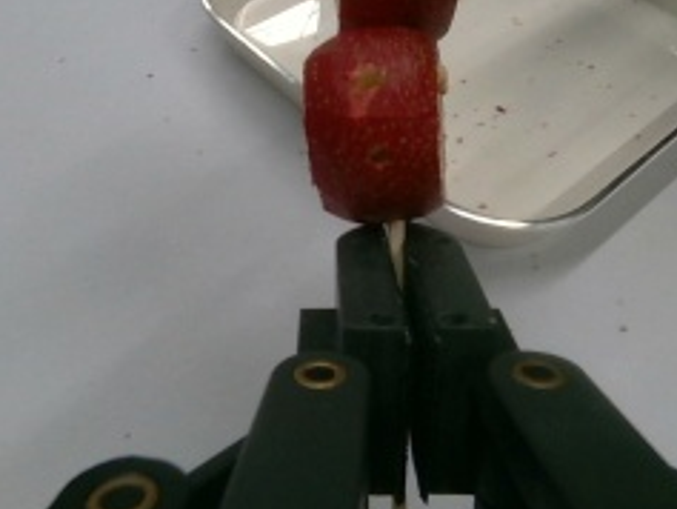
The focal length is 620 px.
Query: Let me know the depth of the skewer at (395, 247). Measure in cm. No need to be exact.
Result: 9 cm
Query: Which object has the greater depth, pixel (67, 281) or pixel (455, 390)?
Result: pixel (67, 281)
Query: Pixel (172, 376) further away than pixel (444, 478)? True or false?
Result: true
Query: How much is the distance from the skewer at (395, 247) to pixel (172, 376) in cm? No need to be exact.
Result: 8 cm
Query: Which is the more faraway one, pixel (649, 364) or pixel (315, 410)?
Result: pixel (649, 364)
